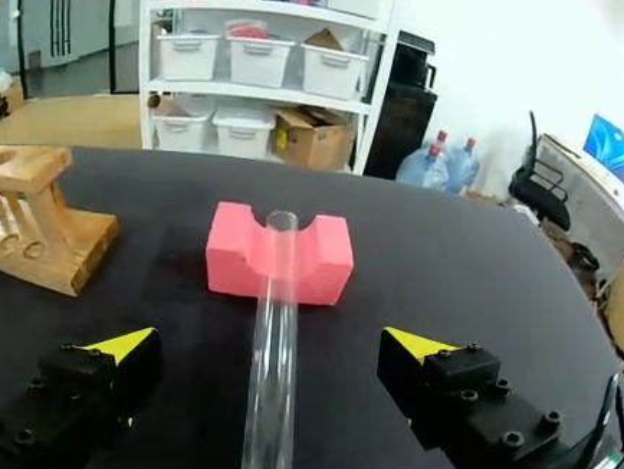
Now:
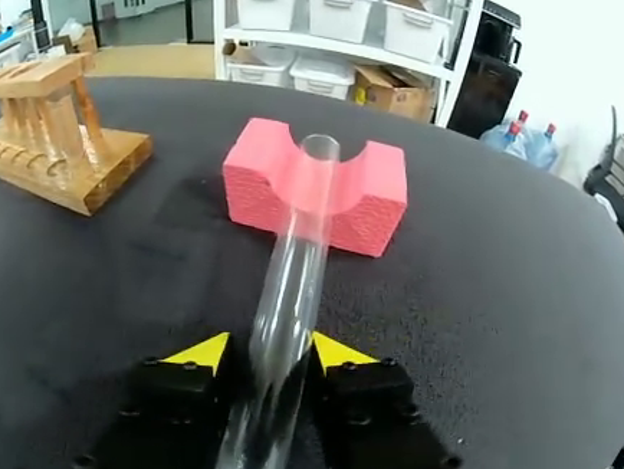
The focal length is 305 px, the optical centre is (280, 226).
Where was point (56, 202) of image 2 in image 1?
[37, 283]
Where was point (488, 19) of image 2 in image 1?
[402, 49]
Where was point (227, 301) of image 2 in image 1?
[221, 359]
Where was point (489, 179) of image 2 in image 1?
[415, 217]
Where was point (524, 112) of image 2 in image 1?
[442, 133]
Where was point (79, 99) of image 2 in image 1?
[48, 182]
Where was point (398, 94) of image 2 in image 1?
[319, 133]
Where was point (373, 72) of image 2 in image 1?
[292, 114]
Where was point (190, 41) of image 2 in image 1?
[113, 91]
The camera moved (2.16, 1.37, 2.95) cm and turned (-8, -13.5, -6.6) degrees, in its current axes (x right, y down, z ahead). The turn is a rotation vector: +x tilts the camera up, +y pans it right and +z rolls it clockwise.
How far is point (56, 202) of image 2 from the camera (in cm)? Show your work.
In image 1: (37, 283)
Lens distortion: too large to triangulate
Estimated depth ≈ 15.4 cm
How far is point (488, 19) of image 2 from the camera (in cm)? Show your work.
In image 1: (402, 49)
Lens distortion: too large to triangulate
Estimated depth ≈ 105.4 cm
